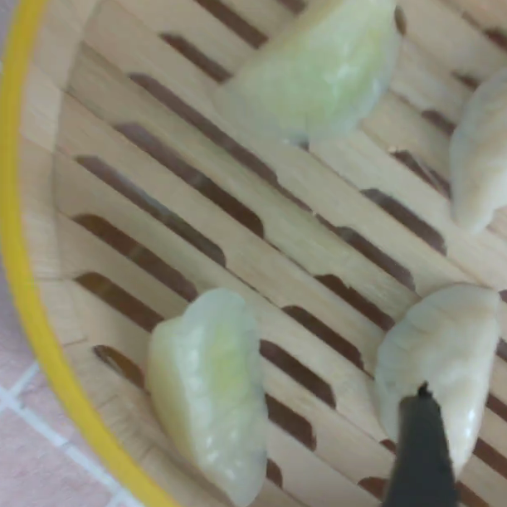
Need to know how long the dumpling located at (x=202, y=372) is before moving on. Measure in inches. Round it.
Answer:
2 inches
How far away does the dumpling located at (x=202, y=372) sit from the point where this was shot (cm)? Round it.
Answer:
19 centimetres
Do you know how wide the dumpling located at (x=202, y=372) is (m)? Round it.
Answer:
0.03 metres
